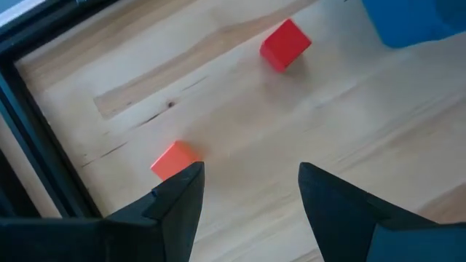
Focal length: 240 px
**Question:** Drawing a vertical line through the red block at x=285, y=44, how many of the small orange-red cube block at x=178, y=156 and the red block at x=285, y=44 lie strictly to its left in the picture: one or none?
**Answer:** one

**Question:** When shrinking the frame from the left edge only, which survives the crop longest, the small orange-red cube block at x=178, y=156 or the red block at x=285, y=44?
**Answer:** the red block

